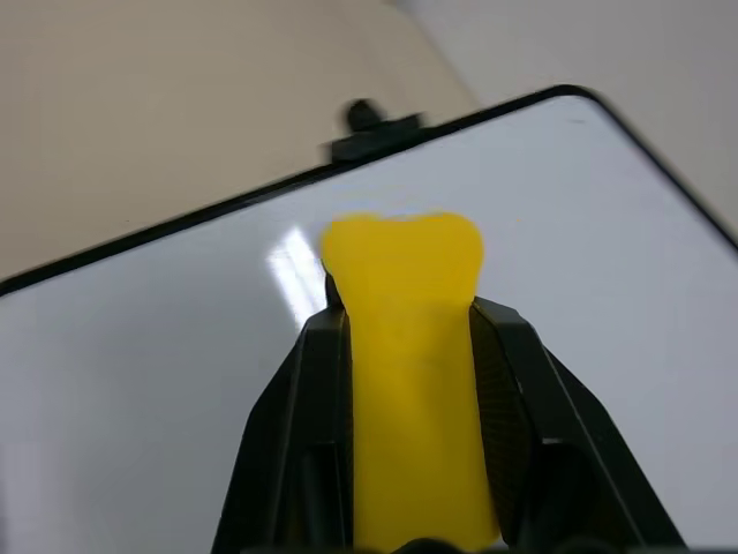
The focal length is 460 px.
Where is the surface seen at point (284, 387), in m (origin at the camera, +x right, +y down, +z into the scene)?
(-0.013, 0.018, 0.073)

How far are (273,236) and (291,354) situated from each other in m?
0.055

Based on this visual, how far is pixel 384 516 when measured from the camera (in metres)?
0.078

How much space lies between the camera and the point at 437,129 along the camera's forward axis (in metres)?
0.148

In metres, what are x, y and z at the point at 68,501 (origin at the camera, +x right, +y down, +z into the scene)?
(-0.063, 0.048, 0.096)

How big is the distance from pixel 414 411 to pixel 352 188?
0.243 ft

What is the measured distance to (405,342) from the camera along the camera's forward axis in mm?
93

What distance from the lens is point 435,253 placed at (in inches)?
4.03

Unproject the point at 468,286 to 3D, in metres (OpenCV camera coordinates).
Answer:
(0.023, 0.002, 0.099)

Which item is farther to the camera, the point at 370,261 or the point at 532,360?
the point at 370,261

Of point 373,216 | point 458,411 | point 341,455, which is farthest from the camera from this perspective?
point 373,216

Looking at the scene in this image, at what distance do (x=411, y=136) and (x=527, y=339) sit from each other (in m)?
0.087

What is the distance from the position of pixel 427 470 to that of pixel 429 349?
23 millimetres

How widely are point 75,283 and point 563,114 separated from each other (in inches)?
6.20

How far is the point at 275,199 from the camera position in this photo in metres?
0.133

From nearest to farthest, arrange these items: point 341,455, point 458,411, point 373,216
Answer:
1. point 341,455
2. point 458,411
3. point 373,216

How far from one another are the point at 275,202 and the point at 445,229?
54 millimetres

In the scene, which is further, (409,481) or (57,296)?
(57,296)

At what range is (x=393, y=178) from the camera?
5.50 inches

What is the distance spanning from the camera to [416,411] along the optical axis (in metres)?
0.085

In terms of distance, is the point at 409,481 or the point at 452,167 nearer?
the point at 409,481

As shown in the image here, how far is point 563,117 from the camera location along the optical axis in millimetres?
154

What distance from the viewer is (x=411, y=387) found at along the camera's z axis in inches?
3.46
